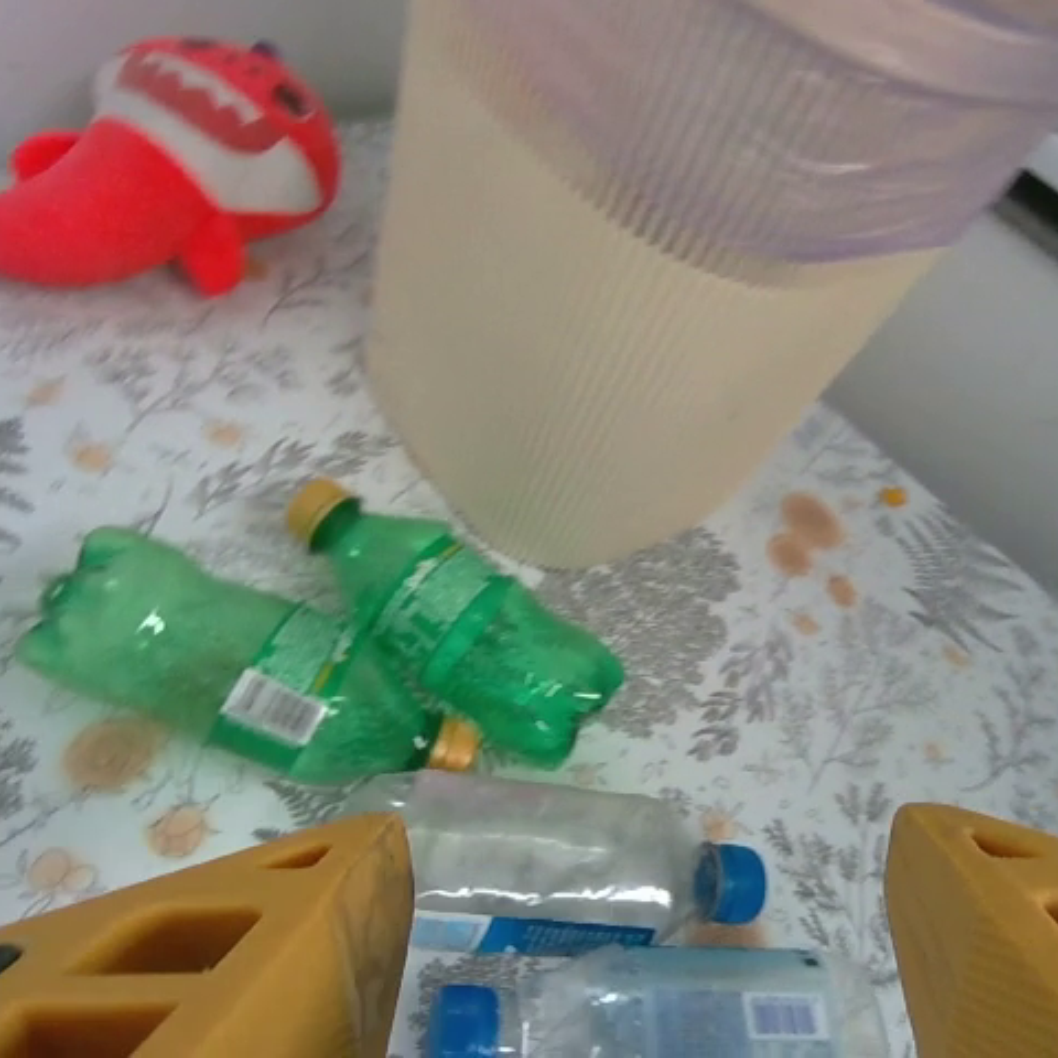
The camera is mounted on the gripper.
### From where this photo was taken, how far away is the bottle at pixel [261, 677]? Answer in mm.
299 millimeters

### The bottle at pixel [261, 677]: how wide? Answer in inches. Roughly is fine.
2 inches

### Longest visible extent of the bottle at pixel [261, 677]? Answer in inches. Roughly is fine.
6 inches

